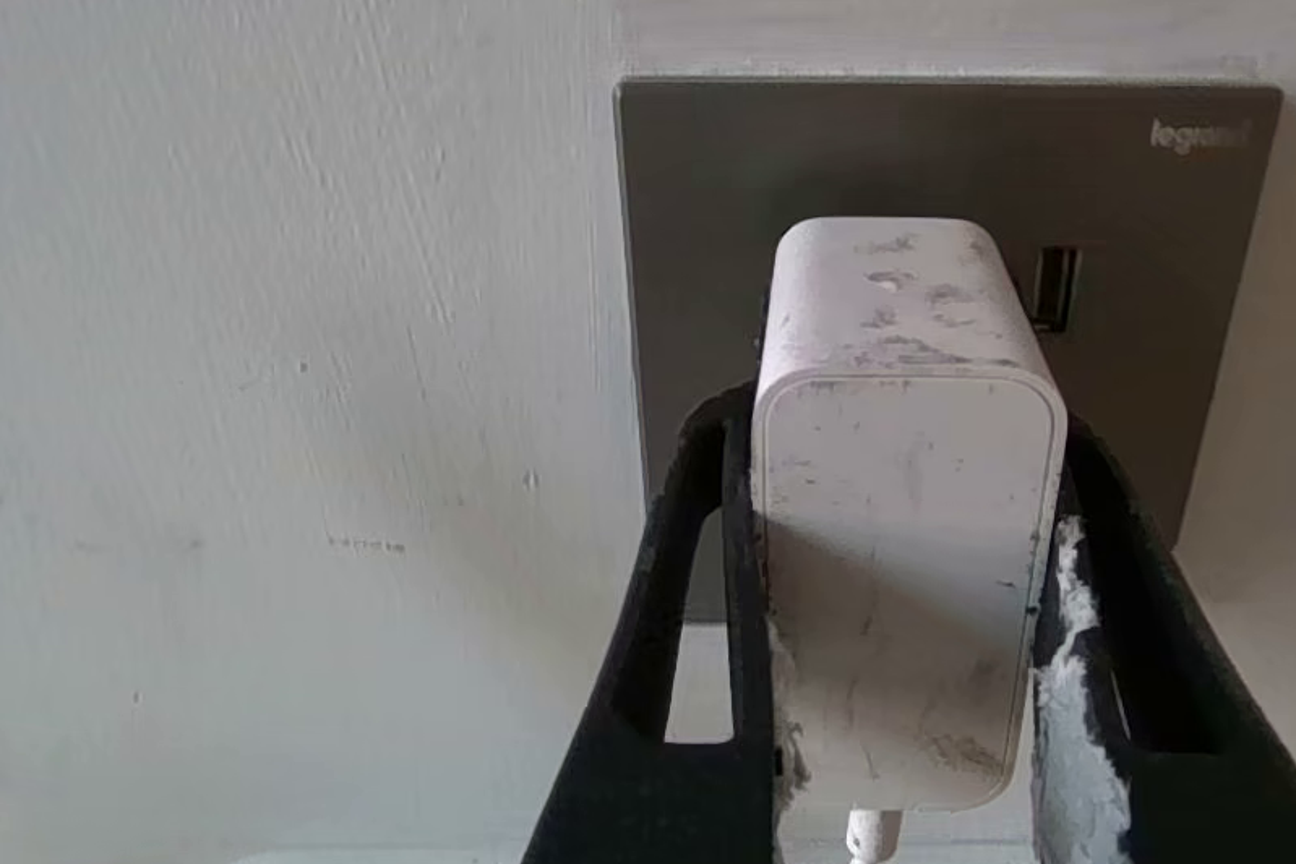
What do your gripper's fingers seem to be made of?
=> They seem to be made mostly of black plastic.
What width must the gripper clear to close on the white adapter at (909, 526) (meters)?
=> around 0.027 m
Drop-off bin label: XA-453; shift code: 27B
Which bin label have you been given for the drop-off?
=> The drop-off bin label is XA-453.
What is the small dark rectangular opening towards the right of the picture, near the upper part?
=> It looks like a USB port.
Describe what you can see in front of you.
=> Your two black fingers are on either side of a scuffed white power adapter, with the start of a white cable below it. Behind it is a dark grey Legrand wall plate on a pale painted wall.
